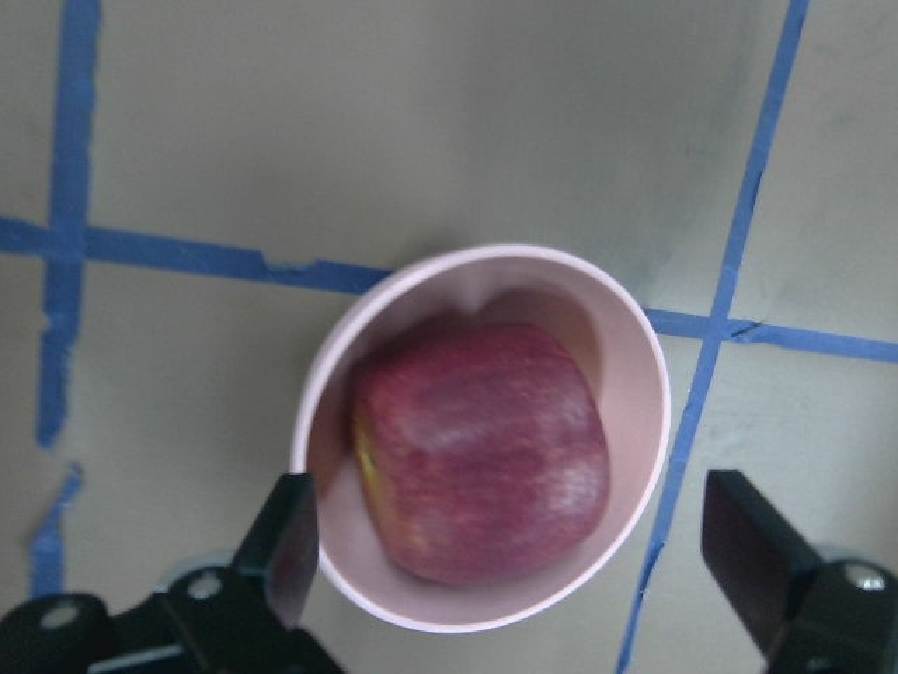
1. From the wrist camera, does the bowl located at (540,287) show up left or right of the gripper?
right
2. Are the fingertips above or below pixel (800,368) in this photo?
below
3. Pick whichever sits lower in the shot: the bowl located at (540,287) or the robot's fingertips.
the robot's fingertips
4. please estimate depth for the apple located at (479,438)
about 7 in
